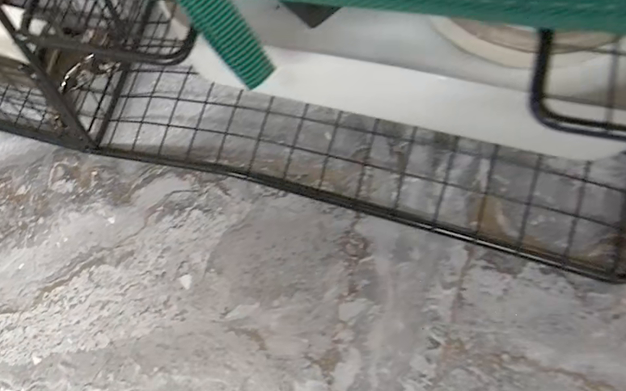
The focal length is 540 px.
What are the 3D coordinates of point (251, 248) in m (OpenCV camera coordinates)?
(-0.029, 0.022, 0.242)

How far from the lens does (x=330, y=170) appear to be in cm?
25.4

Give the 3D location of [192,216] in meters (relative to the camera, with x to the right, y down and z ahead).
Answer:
(-0.056, 0.009, 0.247)

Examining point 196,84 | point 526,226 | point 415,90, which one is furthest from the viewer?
point 196,84

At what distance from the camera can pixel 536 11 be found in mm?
162

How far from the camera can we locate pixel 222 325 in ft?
0.75

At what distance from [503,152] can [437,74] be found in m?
0.07

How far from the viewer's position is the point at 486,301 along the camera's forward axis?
23.6 cm

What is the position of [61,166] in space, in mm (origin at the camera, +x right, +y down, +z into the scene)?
(-128, -15, 256)

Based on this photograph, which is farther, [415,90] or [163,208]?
[163,208]

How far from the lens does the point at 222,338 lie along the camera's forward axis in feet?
0.75

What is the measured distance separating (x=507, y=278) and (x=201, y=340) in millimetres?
120

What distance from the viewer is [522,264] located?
0.24m

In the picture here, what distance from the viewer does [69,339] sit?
0.741 feet

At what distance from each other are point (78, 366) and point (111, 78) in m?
0.14

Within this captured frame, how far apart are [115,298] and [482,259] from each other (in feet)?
0.50

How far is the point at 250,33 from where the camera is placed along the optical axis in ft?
0.56

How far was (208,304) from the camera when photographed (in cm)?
23.3

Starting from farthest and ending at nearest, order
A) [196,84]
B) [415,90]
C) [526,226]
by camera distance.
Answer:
[196,84]
[526,226]
[415,90]

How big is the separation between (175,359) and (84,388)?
0.142ft

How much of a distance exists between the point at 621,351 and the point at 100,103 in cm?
23.2

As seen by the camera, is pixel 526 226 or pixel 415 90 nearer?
pixel 415 90
